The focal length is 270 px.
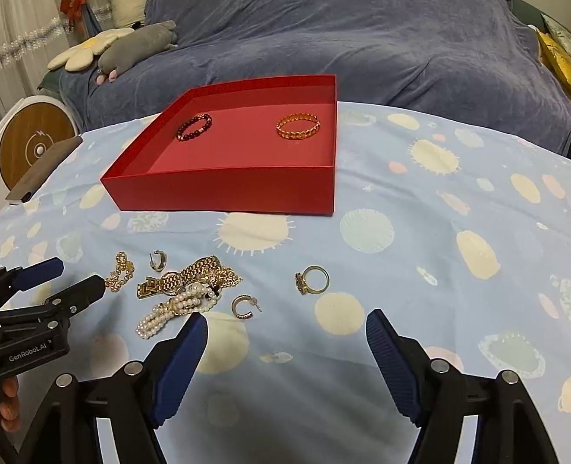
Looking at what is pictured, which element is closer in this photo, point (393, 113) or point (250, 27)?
point (393, 113)

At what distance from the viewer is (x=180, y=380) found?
0.253 ft

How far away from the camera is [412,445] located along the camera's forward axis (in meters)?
0.104

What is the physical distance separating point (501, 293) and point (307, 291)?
16.1cm

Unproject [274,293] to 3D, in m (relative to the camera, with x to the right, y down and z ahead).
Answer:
(-0.007, 0.044, 0.185)

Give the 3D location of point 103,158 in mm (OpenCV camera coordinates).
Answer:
(-311, -130, 364)

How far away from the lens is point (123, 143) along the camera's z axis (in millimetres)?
388

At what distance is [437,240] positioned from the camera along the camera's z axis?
0.196 metres

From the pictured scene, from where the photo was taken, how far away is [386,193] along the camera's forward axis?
0.777 feet

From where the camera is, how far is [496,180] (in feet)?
0.789

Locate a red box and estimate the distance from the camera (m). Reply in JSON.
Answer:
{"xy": [224, 191], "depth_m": 0.221}

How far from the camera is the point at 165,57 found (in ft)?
2.872

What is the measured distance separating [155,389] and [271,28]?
4.039ft

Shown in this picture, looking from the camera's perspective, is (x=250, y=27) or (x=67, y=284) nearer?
(x=67, y=284)

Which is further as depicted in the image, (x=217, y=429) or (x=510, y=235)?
(x=510, y=235)

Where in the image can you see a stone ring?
(312,280)

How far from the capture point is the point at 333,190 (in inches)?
7.94

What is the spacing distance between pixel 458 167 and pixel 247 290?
10.64 inches

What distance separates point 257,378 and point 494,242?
8.98 inches
